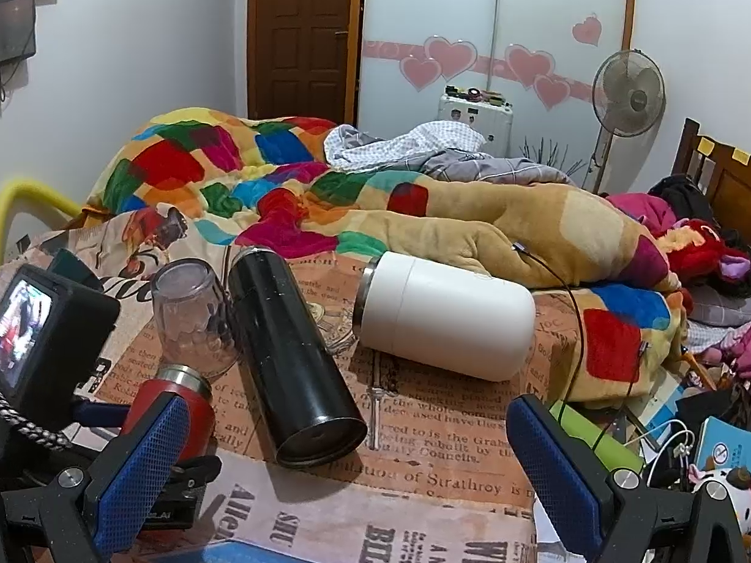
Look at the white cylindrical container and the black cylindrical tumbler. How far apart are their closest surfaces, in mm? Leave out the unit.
32
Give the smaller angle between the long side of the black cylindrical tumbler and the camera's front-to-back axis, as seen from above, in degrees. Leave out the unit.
30
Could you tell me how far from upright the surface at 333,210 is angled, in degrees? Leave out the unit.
86
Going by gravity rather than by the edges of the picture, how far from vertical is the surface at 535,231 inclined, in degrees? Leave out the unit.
31
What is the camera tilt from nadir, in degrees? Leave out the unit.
53
